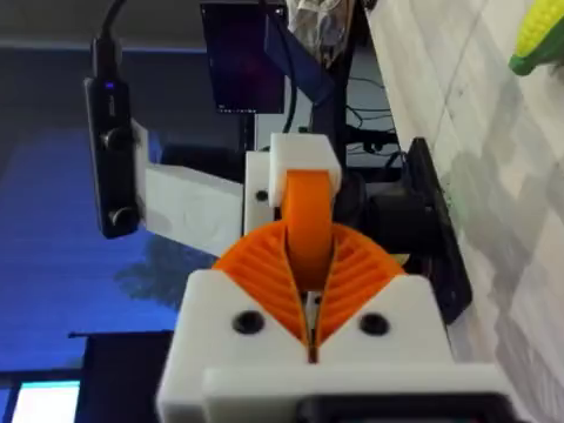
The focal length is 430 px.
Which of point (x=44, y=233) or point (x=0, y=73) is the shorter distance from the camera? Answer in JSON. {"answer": "point (x=44, y=233)"}
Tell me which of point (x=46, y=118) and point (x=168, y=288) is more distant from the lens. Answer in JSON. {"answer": "point (x=46, y=118)"}
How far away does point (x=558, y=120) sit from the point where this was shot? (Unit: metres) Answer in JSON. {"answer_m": 0.26}
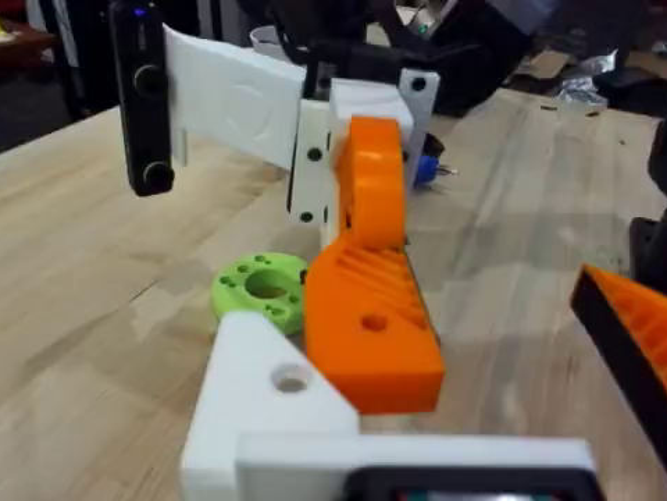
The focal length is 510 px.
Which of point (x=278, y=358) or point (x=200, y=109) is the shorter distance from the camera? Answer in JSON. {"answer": "point (x=278, y=358)"}
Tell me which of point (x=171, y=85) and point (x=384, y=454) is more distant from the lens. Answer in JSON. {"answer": "point (x=171, y=85)"}
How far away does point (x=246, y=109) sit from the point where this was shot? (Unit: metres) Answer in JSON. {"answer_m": 0.29}
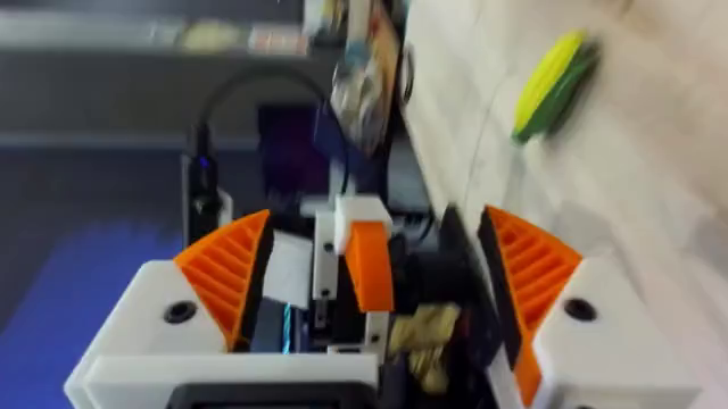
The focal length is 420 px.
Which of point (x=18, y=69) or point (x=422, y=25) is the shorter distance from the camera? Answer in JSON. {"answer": "point (x=422, y=25)"}
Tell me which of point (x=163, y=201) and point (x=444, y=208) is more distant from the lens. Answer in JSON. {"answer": "point (x=163, y=201)"}
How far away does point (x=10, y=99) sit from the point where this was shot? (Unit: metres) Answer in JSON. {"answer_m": 3.73}
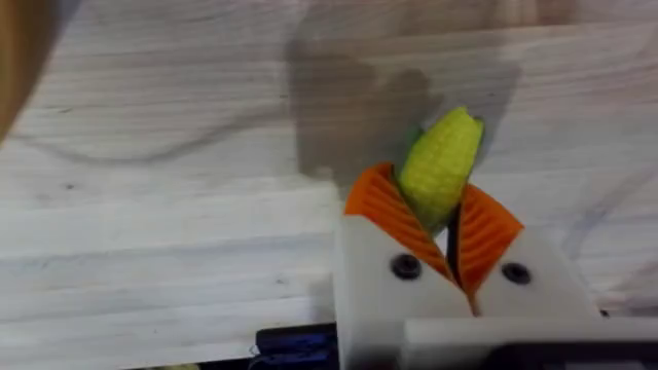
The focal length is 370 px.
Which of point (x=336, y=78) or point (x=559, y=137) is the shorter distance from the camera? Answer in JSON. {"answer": "point (x=336, y=78)"}
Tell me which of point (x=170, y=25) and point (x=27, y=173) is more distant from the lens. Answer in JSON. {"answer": "point (x=27, y=173)"}
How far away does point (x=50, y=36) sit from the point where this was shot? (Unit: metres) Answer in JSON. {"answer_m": 0.16}
